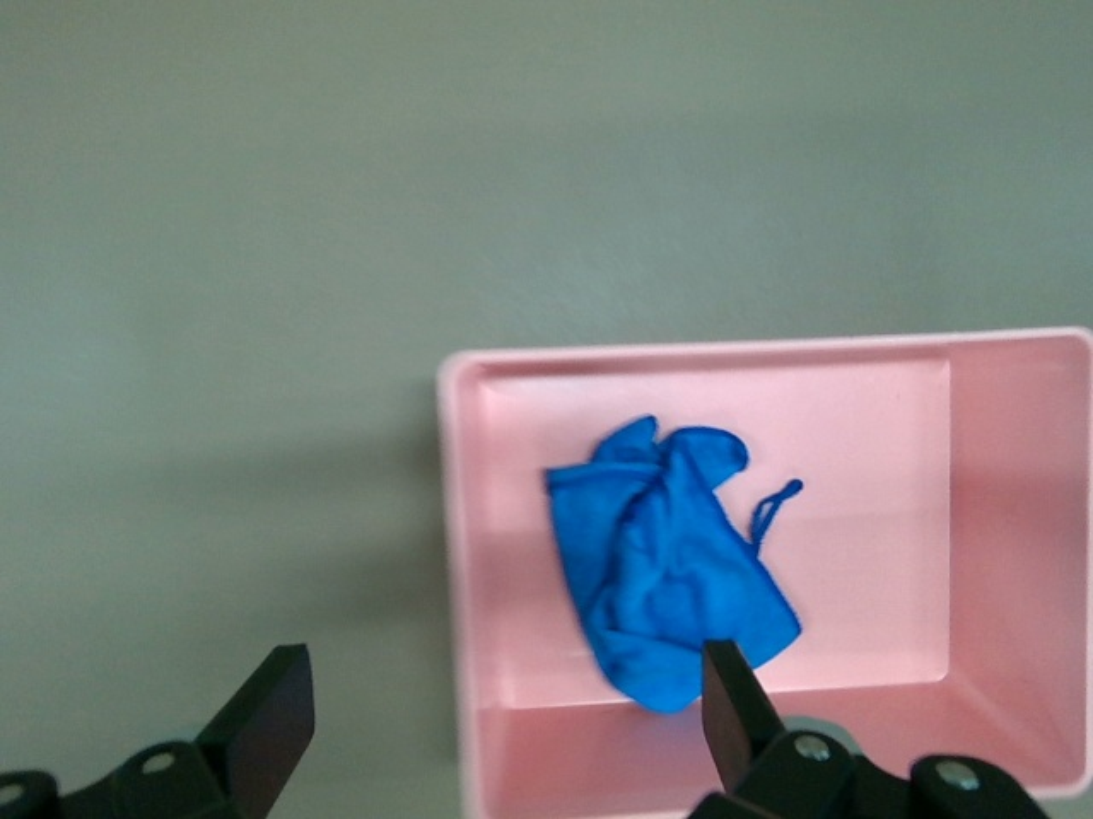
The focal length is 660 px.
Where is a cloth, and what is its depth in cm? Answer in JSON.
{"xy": [666, 579], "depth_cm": 39.1}
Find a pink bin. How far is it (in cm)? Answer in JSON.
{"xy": [928, 555], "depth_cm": 42.2}
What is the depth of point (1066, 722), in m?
0.34
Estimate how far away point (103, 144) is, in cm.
38.5
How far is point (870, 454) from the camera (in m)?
0.41
